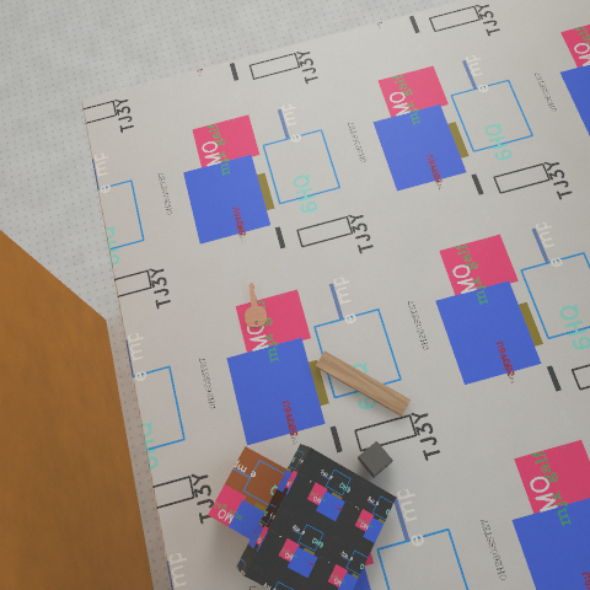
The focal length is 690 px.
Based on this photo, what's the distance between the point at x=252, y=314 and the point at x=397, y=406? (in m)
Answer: Around 0.200 metres
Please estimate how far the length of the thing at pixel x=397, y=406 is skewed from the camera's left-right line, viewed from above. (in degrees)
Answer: Around 31 deg
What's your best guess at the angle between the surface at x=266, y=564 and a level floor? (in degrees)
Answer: Around 27 deg
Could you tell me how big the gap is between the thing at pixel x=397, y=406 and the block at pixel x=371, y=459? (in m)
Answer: Around 0.040 metres
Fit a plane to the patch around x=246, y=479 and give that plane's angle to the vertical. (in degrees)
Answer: Around 90 deg
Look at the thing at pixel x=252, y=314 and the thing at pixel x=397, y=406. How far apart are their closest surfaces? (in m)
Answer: Around 0.078 metres
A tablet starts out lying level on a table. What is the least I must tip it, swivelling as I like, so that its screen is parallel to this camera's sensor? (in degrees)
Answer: Around 19 deg
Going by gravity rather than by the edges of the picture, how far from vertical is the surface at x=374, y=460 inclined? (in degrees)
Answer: Around 90 deg
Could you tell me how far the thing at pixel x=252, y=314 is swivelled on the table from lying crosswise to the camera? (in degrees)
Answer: Around 82 deg
